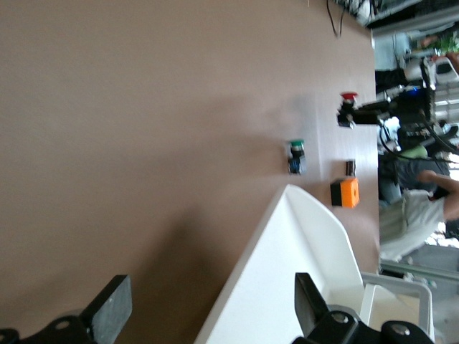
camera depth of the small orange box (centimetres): 87.8
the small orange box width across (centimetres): 8.8
